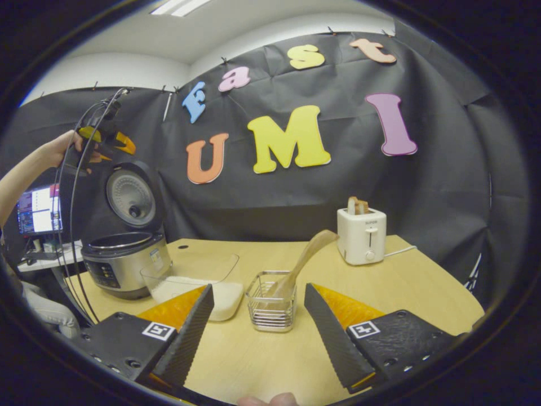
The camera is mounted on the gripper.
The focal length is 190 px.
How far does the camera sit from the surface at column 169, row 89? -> Approx. 121.4 cm
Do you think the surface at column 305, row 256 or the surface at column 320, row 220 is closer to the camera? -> The surface at column 305, row 256
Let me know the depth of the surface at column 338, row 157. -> Approx. 67.4 cm
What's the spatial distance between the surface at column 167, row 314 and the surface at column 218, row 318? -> Approx. 26.4 cm
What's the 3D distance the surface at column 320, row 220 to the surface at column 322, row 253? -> Approx. 17.0 cm
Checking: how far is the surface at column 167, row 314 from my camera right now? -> Approx. 7.9 cm
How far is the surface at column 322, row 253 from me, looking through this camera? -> Approx. 62.7 cm
